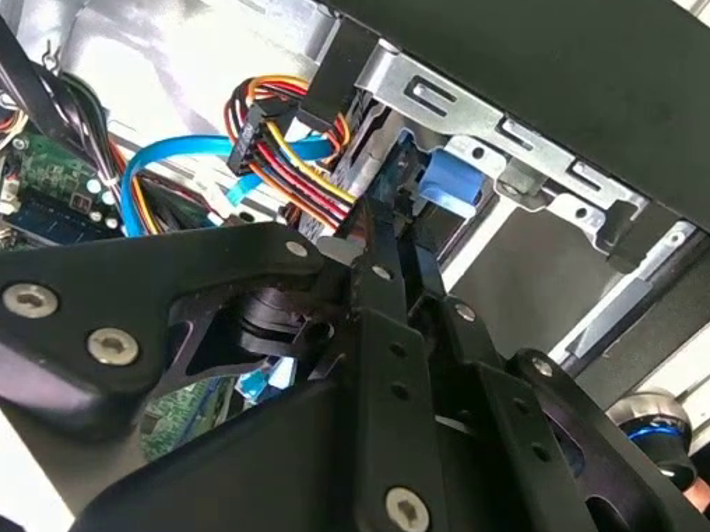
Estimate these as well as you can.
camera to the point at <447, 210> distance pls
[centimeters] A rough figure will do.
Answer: 16 centimeters.
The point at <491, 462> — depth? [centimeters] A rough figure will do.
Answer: 9 centimeters.
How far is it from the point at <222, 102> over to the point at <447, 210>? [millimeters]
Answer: 184 millimeters.
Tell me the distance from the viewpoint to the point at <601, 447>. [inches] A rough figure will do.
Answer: 4 inches.
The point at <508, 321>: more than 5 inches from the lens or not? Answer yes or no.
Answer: Yes.
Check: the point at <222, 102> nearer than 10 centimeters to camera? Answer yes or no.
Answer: No.
